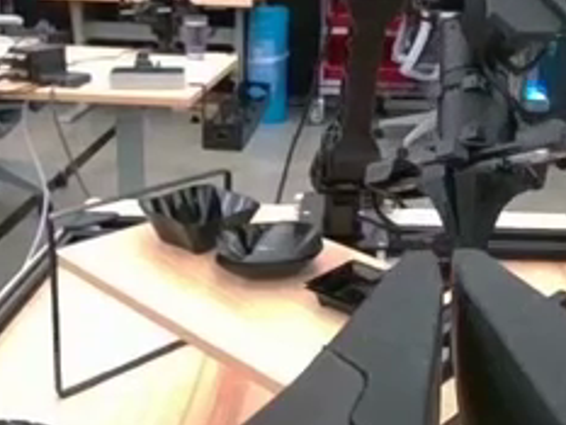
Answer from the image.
Query: nearer the camera? point 501,384 or point 66,190
Result: Point 501,384.
Query: Depth reading at point 71,93?
Result: About 2.22 m.
Query: Give me the depth of point 290,6.
Result: About 4.83 m.
Query: What depth would a depth sensor at the camera report for point 18,197?
Result: About 3.62 m.
Query: Distance of point 176,137 from the lens?
Result: About 3.22 m.
Query: Using depth, how far is point 176,137 from point 309,108?
Result: About 1.71 m.
Query: What is the distance between the camera and point 309,108?
Result: About 4.79 m.
